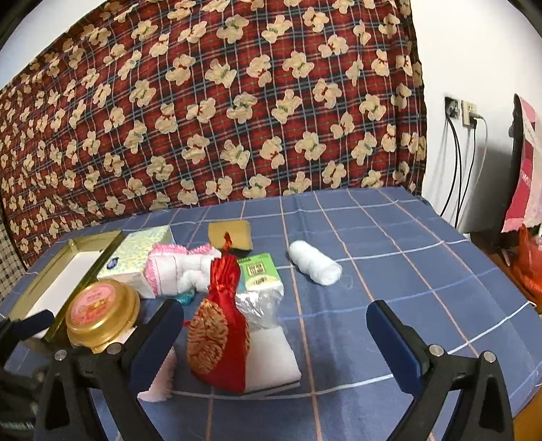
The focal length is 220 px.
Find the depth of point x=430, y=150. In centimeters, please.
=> 53 centimeters
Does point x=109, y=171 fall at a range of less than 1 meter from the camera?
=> yes
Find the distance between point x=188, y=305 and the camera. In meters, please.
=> 0.25 meters
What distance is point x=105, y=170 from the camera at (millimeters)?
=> 487 millimeters
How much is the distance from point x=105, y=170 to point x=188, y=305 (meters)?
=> 0.50 meters
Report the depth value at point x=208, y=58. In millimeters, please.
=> 396 millimeters
